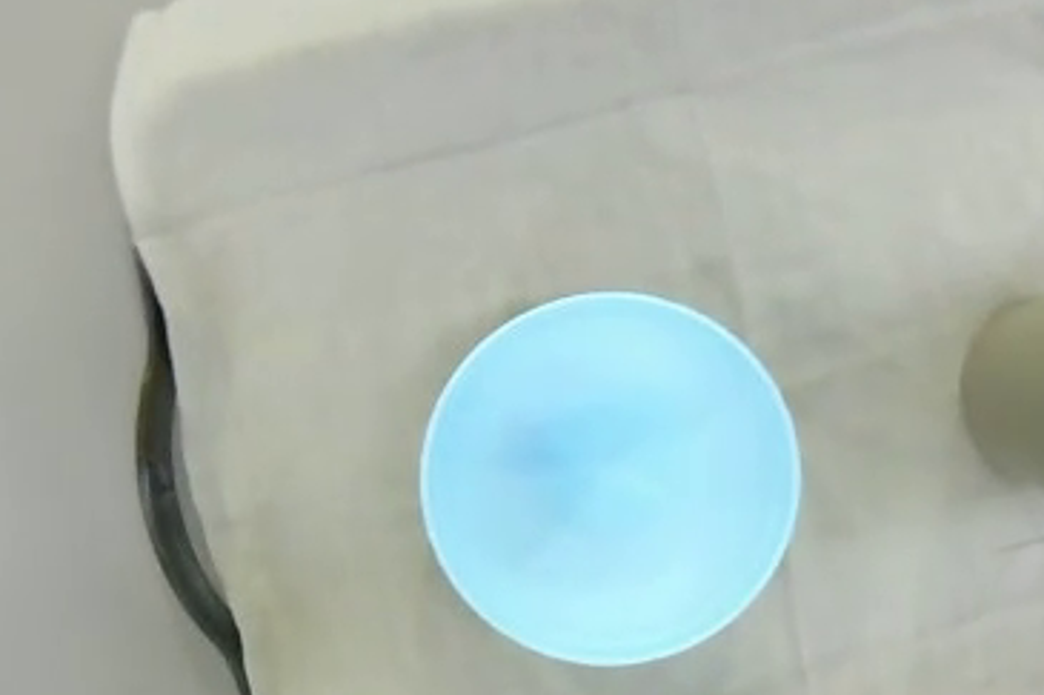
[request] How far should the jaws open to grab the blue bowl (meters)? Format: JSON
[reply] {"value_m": 0.115}
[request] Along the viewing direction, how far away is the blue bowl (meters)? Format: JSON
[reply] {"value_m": 0.338}
